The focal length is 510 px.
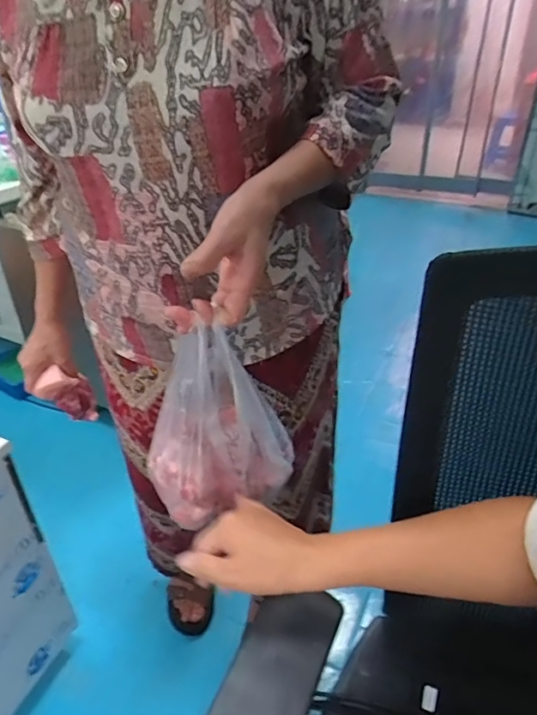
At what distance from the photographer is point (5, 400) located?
185.3 cm

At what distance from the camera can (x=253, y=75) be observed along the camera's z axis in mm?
451

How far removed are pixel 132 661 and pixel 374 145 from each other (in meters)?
1.16

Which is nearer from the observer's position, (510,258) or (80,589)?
(510,258)

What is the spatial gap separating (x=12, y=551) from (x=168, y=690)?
1.630 feet

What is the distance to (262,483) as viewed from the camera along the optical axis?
57.7 centimetres

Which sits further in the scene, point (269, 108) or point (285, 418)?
point (285, 418)

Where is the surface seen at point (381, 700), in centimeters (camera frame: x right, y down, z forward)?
(12.3, 37.5, 55.4)

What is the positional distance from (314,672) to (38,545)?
662 millimetres

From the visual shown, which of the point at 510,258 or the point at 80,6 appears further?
the point at 80,6

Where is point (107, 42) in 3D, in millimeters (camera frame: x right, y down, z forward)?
(-151, -296, 476)

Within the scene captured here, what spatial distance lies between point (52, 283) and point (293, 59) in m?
0.49

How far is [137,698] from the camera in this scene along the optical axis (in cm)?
107.3

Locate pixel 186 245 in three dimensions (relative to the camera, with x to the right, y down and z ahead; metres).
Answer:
(-0.087, -0.119, 0.539)

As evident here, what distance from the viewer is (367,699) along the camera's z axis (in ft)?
1.83

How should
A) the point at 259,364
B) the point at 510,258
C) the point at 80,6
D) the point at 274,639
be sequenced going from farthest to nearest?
the point at 259,364 > the point at 80,6 > the point at 274,639 > the point at 510,258

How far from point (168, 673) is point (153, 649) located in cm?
7.0

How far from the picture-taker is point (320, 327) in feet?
2.27

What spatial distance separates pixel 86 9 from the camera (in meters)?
0.48

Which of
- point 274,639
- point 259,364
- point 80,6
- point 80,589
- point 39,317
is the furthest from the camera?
point 80,589

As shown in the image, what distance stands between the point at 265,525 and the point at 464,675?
12.35 inches

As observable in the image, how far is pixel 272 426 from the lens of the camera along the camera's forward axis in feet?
1.92

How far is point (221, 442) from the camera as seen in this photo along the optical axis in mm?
531
